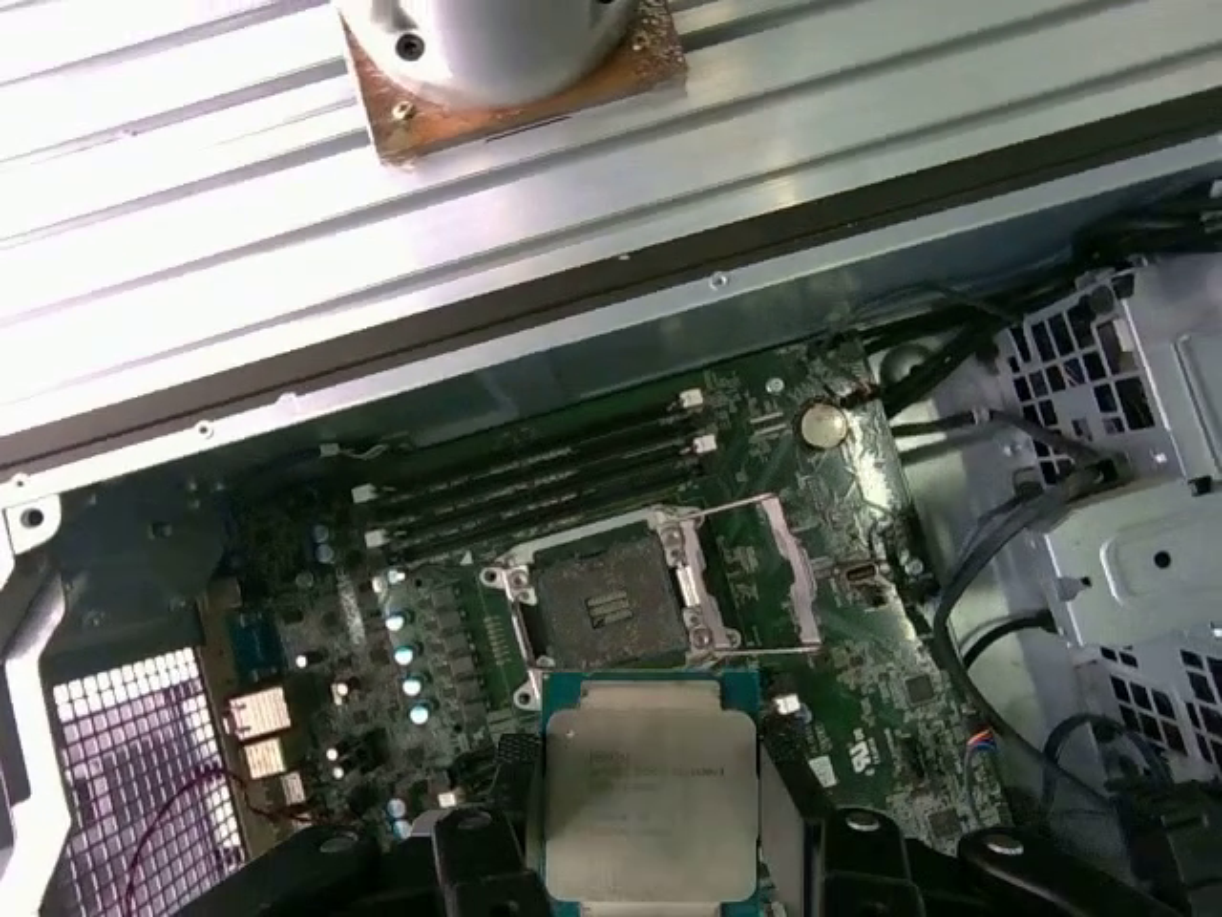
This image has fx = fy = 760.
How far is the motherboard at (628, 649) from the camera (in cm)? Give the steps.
Real span ≈ 28.5 cm
Opposite edges: (273, 725), (932, 584)
Span in the image = sqrt((932 - 273)^2 + (725 - 584)^2) = 674 px
Distance from the camera = focal length * real span / span in the image = 760 * 28.5 / 674 = 32.1 cm
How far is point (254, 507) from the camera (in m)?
0.340
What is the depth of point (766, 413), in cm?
34.1
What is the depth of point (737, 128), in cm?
37.1
